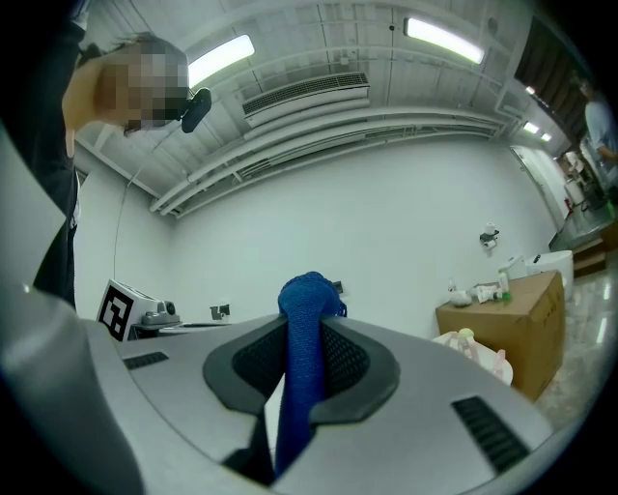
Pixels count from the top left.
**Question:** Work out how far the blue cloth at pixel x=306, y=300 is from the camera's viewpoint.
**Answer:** 0.1m.

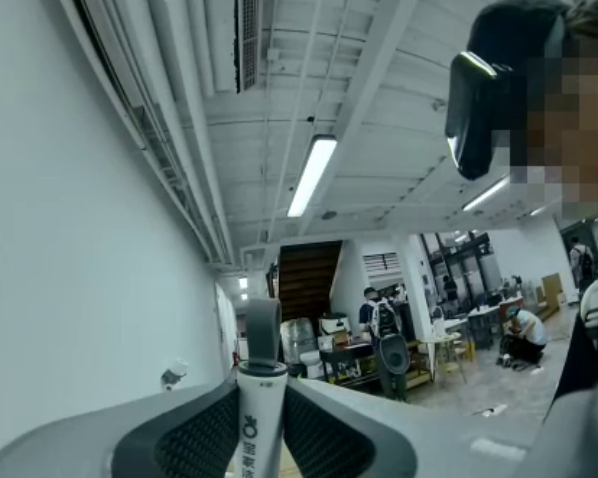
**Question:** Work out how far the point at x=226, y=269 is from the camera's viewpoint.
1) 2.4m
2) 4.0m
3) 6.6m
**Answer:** 2) 4.0m

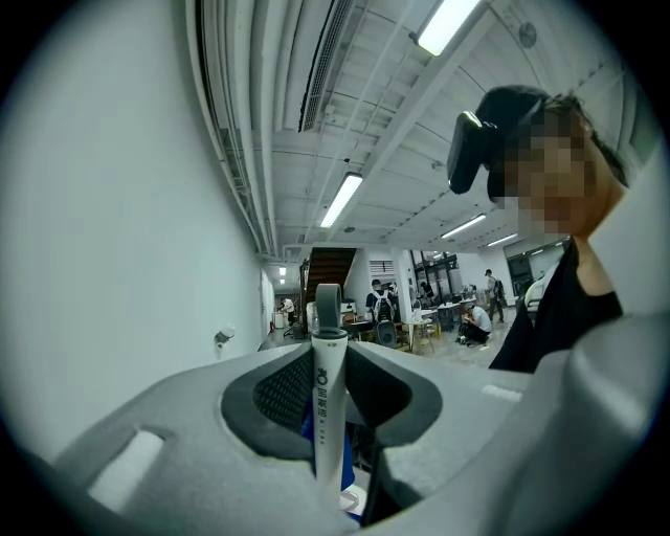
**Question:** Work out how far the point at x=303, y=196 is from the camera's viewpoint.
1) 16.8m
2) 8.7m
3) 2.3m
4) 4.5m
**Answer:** 3) 2.3m

